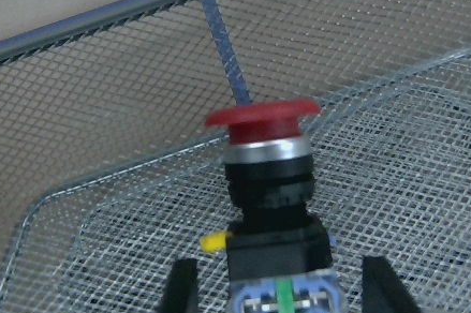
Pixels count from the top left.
What's the vertical misalignment between the gripper heading and the red cap at pixel x=267, y=121, seen in the wrist cam? Round it. Answer in a sentence.
I'd say 5 cm up.
Quick check: fingertips to the red cap at pixel x=267, y=121, along the approach axis, how far? Round it. Answer in a sentence.
That'd be 5 cm.
